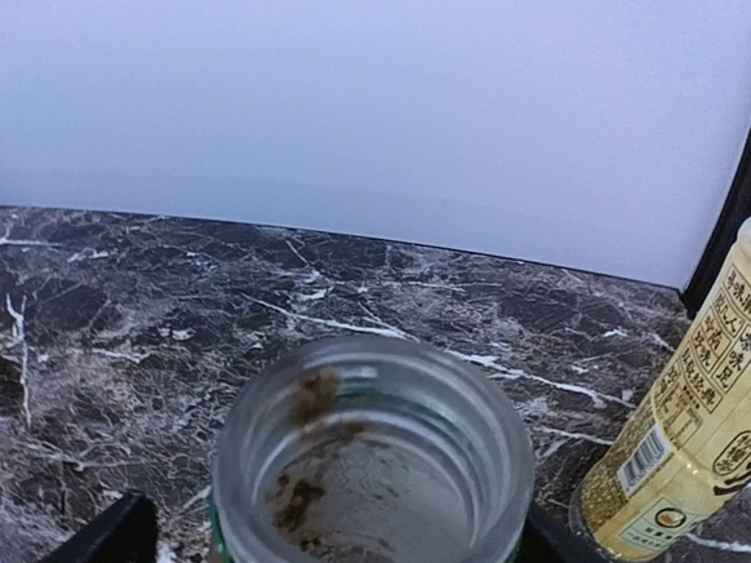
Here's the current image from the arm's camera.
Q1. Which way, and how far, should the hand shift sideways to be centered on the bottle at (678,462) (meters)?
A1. 0.133 meters to the right

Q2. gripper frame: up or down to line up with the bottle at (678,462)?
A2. down

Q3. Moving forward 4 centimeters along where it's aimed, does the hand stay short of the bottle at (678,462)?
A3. no

